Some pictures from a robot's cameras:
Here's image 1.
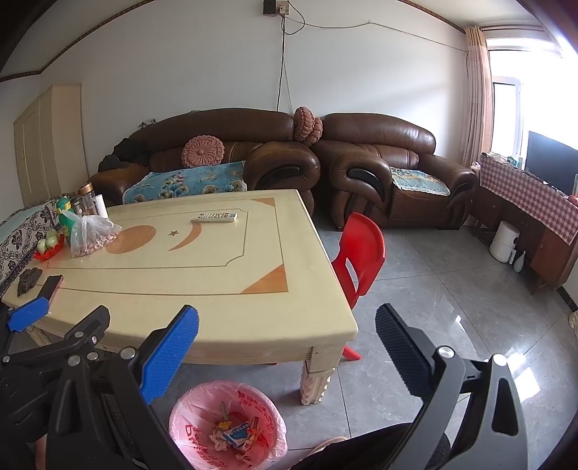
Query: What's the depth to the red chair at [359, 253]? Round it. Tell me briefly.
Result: 71 centimeters, roughly.
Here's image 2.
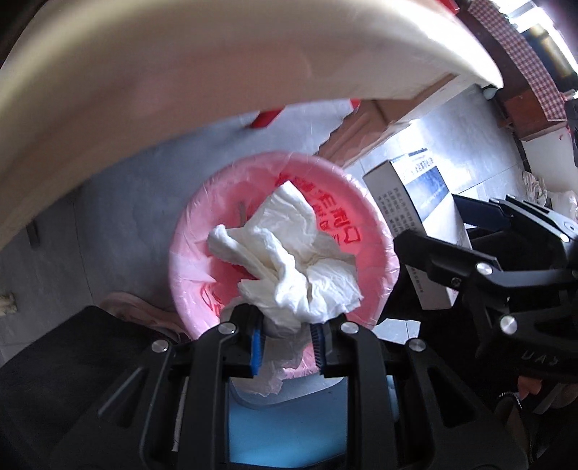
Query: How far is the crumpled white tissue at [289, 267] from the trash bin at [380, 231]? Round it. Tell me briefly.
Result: 21 centimeters
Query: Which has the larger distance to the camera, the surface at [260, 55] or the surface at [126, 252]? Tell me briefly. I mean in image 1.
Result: I think the surface at [260, 55].
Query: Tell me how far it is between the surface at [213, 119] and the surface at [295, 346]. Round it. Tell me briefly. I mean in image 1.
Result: It comes to 197 centimeters.
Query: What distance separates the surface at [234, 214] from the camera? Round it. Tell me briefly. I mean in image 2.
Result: Depth: 33 centimeters.
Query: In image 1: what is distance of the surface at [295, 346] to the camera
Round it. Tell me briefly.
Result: Close to 37 centimeters.
